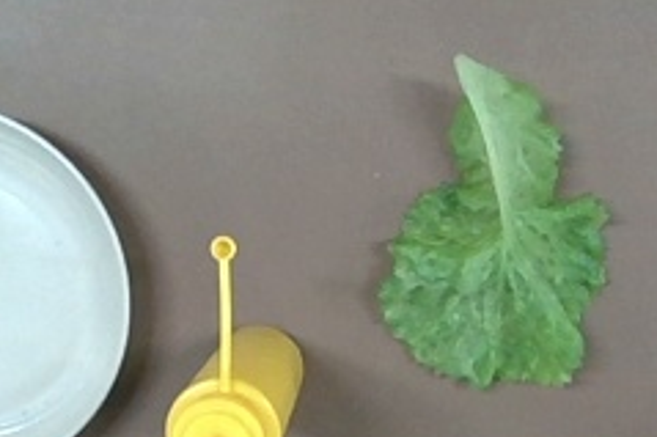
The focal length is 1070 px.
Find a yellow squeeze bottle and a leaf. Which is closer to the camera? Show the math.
Yellow squeeze bottle: at (232, 413), depth ~ 43.0 cm
Leaf: at (498, 262), depth ~ 54.4 cm
Compare the depths: 43.0 < 54.4
Answer: yellow squeeze bottle
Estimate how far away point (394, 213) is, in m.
0.563
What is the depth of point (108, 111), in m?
0.556
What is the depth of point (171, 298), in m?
0.574
